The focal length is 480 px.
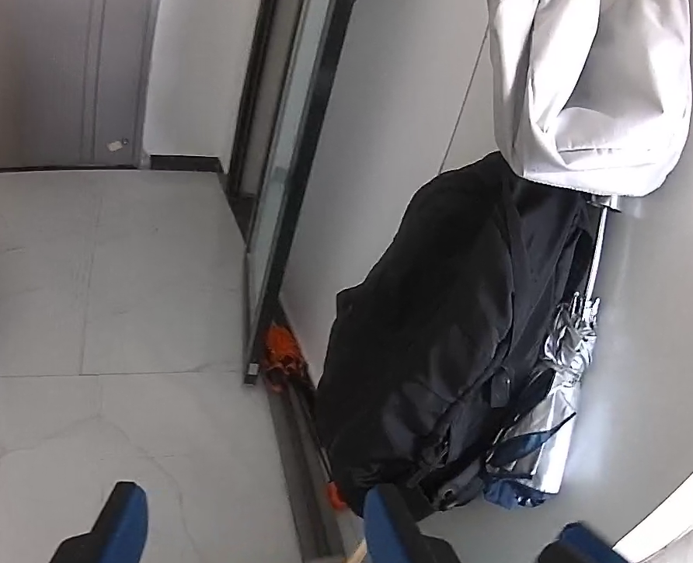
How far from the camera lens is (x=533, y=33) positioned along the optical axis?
31.3 centimetres

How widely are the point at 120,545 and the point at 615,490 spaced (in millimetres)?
470

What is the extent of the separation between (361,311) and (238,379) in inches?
23.53

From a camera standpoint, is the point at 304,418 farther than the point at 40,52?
No

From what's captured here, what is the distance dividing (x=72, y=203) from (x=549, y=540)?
1.92 m

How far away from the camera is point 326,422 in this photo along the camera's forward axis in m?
0.64

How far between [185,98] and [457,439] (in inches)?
81.55

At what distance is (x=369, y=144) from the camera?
887 mm

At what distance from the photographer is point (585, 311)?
0.42 m

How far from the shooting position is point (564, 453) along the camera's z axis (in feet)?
1.38

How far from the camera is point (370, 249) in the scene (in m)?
0.89

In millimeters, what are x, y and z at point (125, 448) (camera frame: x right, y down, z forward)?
(-444, 331, 850)

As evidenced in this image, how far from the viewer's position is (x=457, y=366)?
41.7 cm

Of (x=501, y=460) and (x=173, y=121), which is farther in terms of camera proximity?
(x=173, y=121)

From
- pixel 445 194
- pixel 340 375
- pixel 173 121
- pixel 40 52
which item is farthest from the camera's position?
pixel 173 121

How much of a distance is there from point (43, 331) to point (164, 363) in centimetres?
34.9

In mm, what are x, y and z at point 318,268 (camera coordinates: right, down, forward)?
(-62, -30, 1095)

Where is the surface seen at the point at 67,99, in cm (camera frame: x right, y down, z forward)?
(-120.6, -90.7, 182.4)

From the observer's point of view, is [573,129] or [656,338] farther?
[656,338]

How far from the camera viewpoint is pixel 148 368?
1.07m

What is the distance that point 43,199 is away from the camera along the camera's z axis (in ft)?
5.47

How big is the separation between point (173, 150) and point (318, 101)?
64.38 inches

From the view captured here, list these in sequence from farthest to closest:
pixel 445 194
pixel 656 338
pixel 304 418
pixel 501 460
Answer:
pixel 304 418
pixel 445 194
pixel 501 460
pixel 656 338
